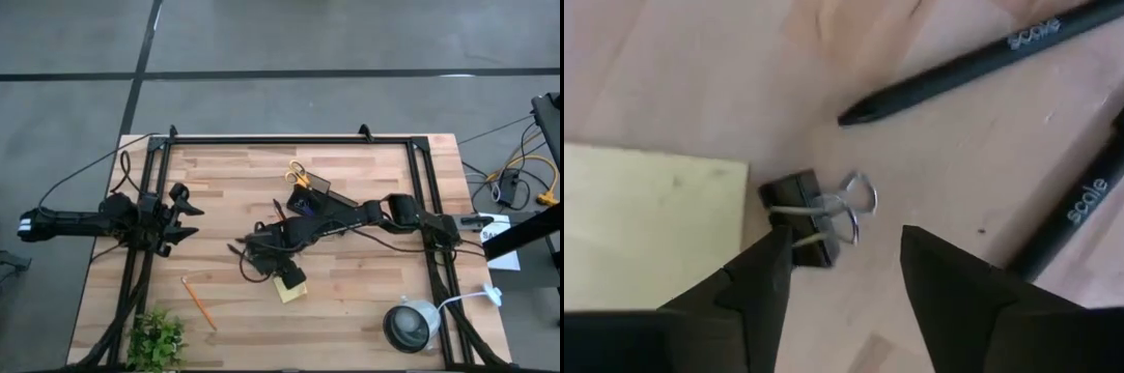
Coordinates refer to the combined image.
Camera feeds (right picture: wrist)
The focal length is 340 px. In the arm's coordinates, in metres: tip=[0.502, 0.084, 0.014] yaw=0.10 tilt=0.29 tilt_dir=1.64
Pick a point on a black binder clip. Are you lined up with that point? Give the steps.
Black binder clip: pixel (806, 220)
Where the gripper would land: (848, 231)
Gap right in the picture ≈ -0.016 m
Gap up in the picture ≈ 0.006 m
Picture right, in the arm's axes = (cos(yaw), sin(yaw)) = (cos(0.10), sin(0.10)) = (0.995, 0.100)
Picture up, in the arm's axes = (-sin(yaw), cos(yaw)) = (-0.100, 0.995)
Move = gap right × picture right + gap up × picture up = -0.016 × (0.995, 0.100) + 0.006 × (-0.100, 0.995) = (-0.017, 0.004) m
New position = tip + move = (0.502, 0.084) + (-0.017, 0.004) = (0.485, 0.088) m
Distance to move = √((-0.017)² + 0.004²) = 0.017 m
Lined up (within 0.02 m)? 0.017 < 0.02, so yes
